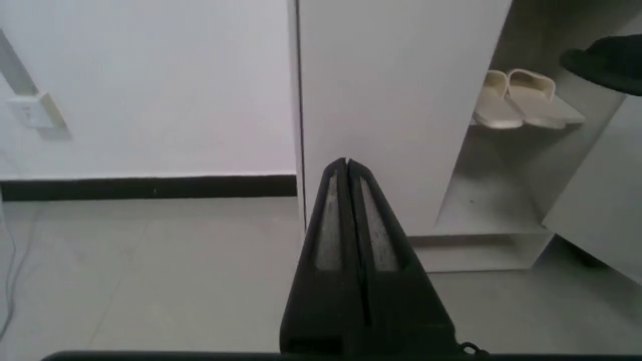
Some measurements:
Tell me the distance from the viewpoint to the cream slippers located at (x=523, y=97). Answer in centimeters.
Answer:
approx. 60.1 cm
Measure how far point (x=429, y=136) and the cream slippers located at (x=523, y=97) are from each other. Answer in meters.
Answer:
approx. 0.242 m
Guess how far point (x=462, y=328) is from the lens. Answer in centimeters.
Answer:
approx. 67.7 cm
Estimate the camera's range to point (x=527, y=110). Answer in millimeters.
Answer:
approx. 560 mm
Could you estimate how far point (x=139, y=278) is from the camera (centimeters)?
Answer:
approx. 75.8 cm
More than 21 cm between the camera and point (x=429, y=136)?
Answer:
yep
